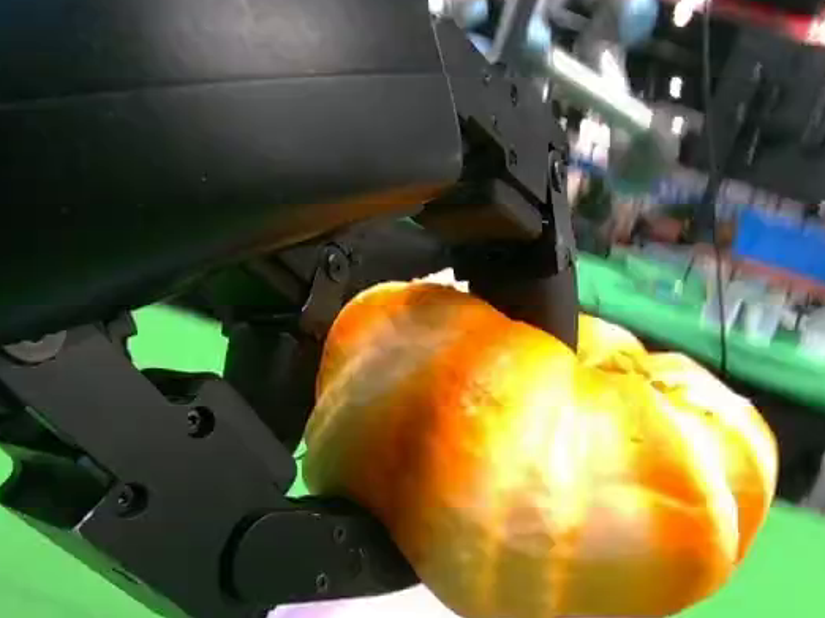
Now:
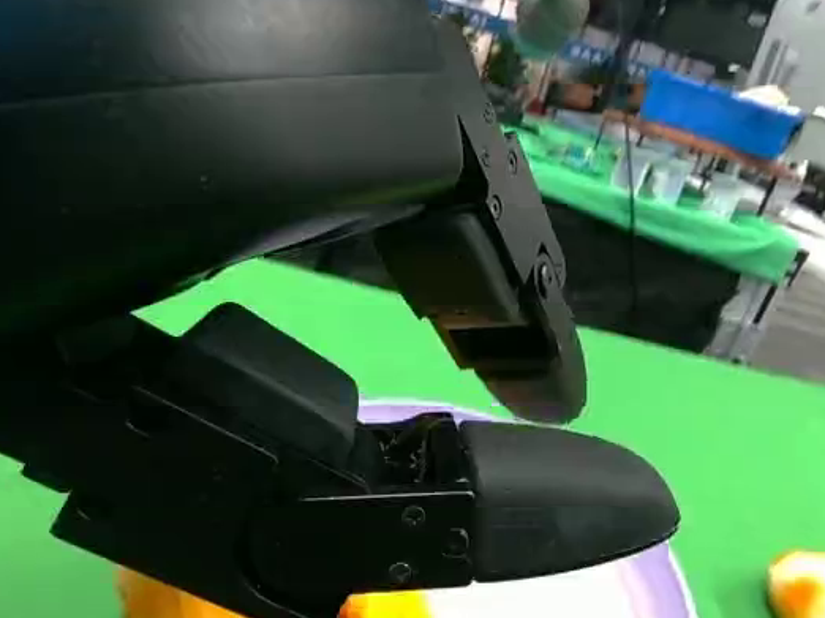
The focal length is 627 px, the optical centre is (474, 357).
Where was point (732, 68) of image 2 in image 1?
[822, 204]
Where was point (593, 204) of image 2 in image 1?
[682, 337]
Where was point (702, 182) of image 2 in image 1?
[798, 317]
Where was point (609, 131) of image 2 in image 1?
[699, 263]
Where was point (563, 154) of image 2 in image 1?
[652, 286]
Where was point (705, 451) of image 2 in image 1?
out of view
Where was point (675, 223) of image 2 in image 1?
[771, 360]
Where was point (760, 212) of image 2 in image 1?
out of view
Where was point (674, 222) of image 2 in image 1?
[769, 359]
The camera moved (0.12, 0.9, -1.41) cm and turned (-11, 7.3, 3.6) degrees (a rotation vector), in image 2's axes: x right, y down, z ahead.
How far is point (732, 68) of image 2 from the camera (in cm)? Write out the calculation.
In image 1: (822, 204)
Lens distortion: small
Corrected for the turn = (822, 204) rotated by (11, -7.3, -3.6) degrees = (730, 62)
Parallax in y = 62 − 68 = -6 px, too small to triangulate
Depth by eye ≈ 304.8 cm
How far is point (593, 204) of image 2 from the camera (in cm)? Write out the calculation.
In image 1: (682, 337)
Lens distortion: small
Corrected for the turn = (682, 337) rotated by (11, -7.3, -3.6) degrees = (595, 206)
Parallax in x = 595 − 593 = 2 px, too small to triangulate
Depth by eye ≈ 87.5 cm
